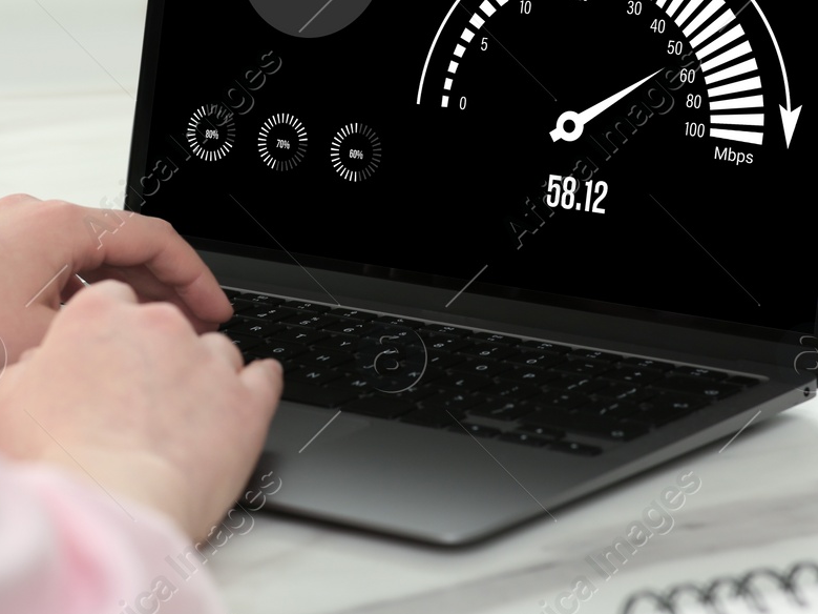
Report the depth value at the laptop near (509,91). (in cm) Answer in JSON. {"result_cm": 96.5}
